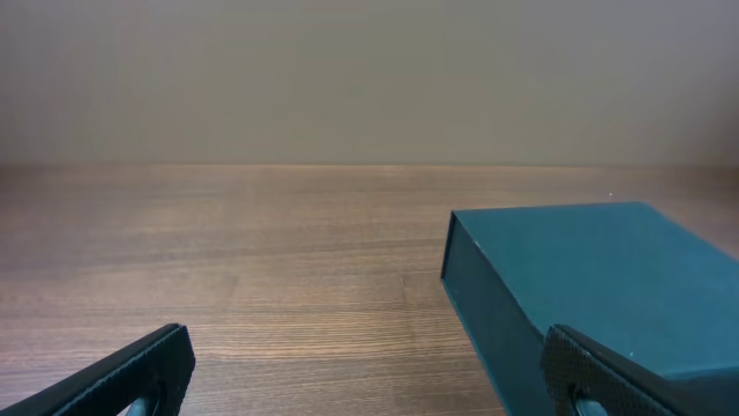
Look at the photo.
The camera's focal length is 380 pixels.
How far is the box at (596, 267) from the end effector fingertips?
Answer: Estimated at 246 millimetres.
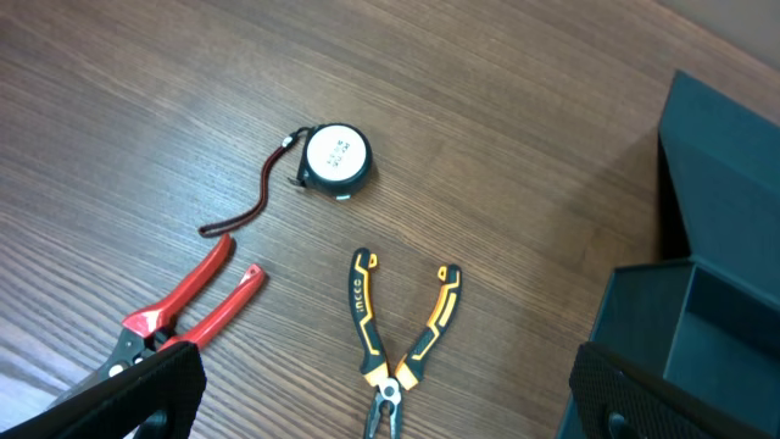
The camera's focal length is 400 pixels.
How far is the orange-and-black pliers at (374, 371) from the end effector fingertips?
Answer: Estimated at 212 millimetres.
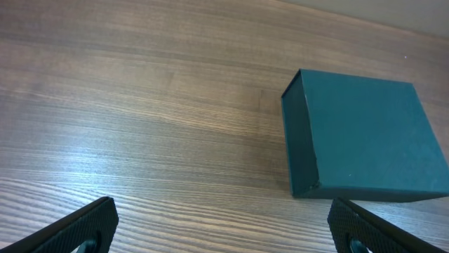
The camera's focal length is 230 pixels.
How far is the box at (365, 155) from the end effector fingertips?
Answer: Estimated at 278 millimetres.
